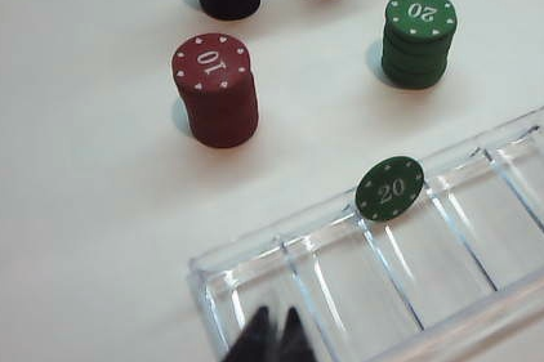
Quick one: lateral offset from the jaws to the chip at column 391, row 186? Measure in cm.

right 3.7 centimetres

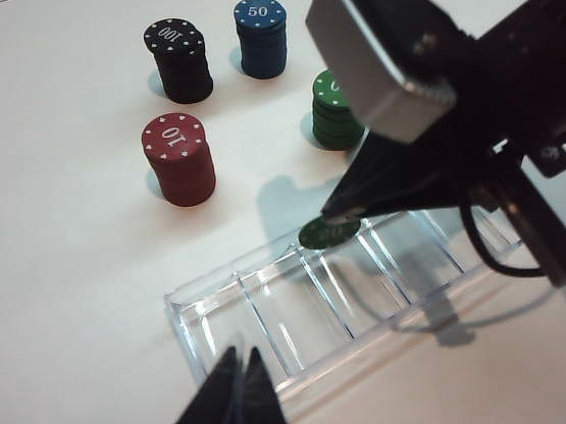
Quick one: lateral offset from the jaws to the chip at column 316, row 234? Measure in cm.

right 2.6 centimetres

